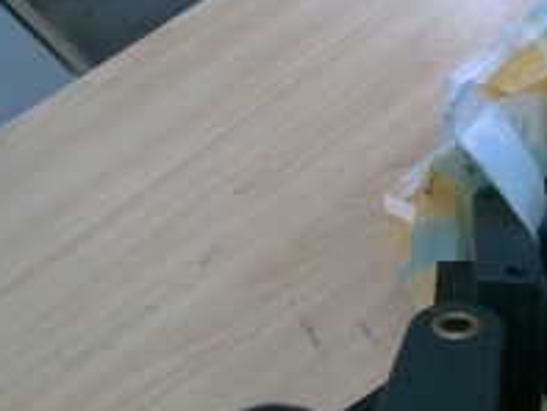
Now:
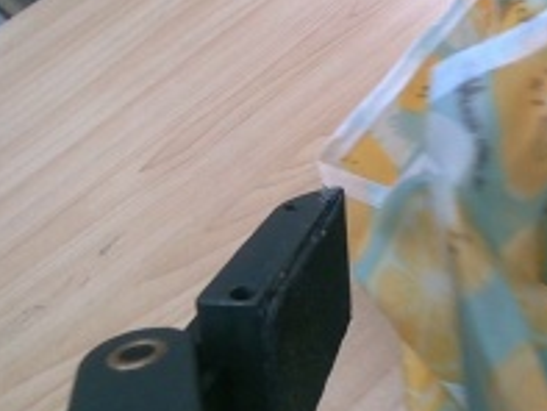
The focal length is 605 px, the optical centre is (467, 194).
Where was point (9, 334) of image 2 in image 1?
[125, 329]
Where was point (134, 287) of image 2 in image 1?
[234, 292]
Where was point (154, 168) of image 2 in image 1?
[246, 191]
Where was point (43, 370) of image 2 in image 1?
[156, 360]
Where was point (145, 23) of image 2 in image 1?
[232, 67]
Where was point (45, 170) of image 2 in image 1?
[148, 191]
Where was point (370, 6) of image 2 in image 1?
[432, 59]
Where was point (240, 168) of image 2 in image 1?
[323, 193]
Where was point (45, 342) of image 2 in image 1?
[157, 337]
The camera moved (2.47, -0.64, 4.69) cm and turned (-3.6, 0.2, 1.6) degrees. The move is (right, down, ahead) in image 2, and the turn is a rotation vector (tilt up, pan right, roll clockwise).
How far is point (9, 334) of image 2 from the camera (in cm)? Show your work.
Same point in image 1: (125, 329)
Lens distortion: small
Corrected for the turn = (125, 329) rotated by (3.6, -0.2, -1.6) degrees = (130, 299)
Parallax in x = 130 - 9 = 121 px
Pixels from centre = 130 - 467 = -337 px
Depth = (focal length * move right - pixels from centre * move ahead) / parallax = (605 * 2.47 - (-337) * 4.69) / 121 = (1494.35 - (-1580.53)) / 121 = 3074.88 / 121 = 25.4 cm
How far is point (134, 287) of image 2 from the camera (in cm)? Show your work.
Same point in image 1: (234, 292)
Lens distortion: small
Corrected for the turn = (234, 292) rotated by (3.6, -0.2, -1.6) degrees = (236, 260)
Parallax in x = 236 - 134 = 102 px
Pixels from centre = 236 - 467 = -231 px
Depth = (focal length * move right - pixels from centre * move ahead) / parallax = (605 * 2.47 - (-231) * 4.69) / 102 = (1494.35 - (-1083.39)) / 102 = 2577.74 / 102 = 25.3 cm
